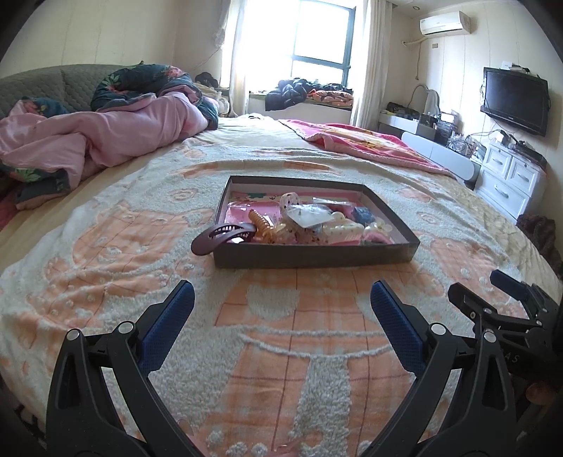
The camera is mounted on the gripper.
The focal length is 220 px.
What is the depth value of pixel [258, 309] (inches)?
about 8.2 inches

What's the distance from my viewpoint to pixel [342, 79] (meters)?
about 2.803 meters

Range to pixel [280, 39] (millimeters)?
about 2372 millimeters

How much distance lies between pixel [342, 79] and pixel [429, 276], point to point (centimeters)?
about 356.2 centimeters

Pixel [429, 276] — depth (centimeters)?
about 27.2 centimeters

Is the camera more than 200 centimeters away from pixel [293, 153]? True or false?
false

